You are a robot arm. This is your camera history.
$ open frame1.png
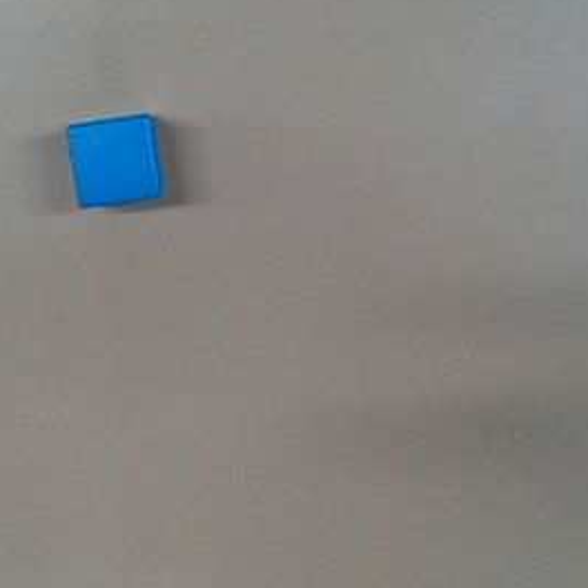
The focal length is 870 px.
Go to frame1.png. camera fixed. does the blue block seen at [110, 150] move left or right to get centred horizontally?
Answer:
right
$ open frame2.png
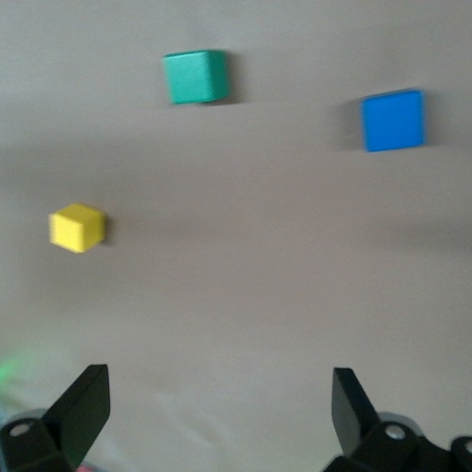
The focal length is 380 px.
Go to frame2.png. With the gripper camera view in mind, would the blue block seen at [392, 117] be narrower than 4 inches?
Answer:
yes
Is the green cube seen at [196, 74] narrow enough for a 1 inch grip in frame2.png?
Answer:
no
